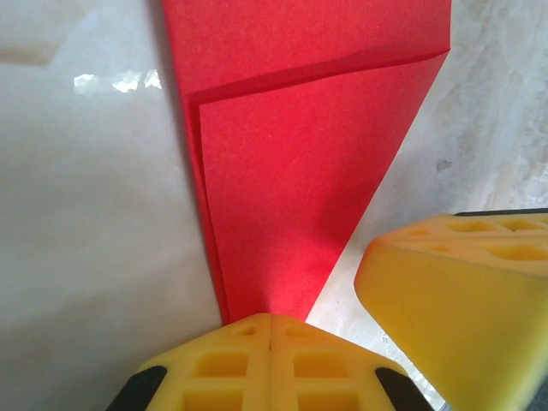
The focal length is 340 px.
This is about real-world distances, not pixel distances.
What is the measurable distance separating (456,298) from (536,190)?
0.858ft

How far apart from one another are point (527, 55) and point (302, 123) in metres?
0.15

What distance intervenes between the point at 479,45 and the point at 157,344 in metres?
0.15

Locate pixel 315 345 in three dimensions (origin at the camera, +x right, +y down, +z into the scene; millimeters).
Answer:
(10, 29, 72)

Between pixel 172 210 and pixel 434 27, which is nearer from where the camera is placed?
pixel 172 210

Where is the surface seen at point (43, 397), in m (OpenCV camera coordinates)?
(-0.042, 0.035, 0.061)

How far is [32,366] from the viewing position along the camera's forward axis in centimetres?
5.8

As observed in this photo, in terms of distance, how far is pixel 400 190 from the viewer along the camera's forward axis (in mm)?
122

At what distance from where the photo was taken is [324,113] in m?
0.08

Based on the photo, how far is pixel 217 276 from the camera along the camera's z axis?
3.10 inches

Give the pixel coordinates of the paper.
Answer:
(291, 197)

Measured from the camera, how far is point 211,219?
0.07m

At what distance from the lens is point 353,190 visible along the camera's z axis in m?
0.10

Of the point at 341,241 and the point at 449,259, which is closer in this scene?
the point at 449,259

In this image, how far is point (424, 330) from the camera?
0.226ft

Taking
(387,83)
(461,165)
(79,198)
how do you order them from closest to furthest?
1. (79,198)
2. (387,83)
3. (461,165)

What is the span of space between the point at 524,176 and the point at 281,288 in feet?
0.72

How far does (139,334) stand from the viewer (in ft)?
0.23
